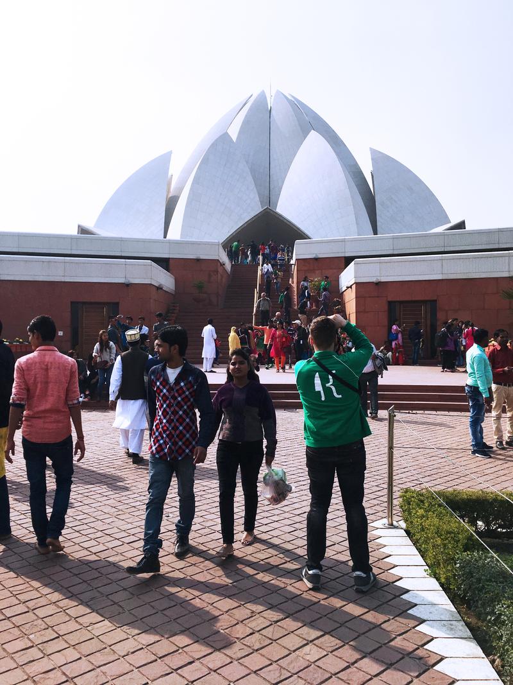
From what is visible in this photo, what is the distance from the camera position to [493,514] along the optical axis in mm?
3596

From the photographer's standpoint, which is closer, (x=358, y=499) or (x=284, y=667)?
(x=284, y=667)

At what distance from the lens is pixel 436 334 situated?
13125 millimetres

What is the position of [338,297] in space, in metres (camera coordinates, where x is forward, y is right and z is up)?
(17.92, 2.64, 1.45)

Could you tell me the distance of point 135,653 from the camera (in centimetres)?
217

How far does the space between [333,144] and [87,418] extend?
32389mm

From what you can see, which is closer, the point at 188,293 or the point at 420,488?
the point at 420,488

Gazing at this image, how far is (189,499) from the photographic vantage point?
3105 millimetres

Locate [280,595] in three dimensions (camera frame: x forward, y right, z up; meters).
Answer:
(2.66, 0.12, -1.21)

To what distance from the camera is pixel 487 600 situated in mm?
2432

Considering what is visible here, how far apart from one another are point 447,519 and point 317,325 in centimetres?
140

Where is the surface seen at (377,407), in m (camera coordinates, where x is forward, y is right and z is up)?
(7.84, 1.71, -0.92)

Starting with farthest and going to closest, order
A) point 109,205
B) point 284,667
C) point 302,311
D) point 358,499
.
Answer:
point 109,205 → point 302,311 → point 358,499 → point 284,667

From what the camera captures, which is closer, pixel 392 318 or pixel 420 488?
pixel 420 488

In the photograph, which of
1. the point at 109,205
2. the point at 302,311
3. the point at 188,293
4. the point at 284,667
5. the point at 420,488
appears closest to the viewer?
the point at 284,667

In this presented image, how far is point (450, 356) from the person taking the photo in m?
12.1

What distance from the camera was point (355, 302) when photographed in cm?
1514

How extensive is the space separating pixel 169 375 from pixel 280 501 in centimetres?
97

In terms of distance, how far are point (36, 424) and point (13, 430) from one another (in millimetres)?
198

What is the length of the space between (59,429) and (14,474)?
209 centimetres

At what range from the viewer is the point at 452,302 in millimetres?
14445

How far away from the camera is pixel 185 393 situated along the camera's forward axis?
3.07 meters

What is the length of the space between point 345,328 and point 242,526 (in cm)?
160
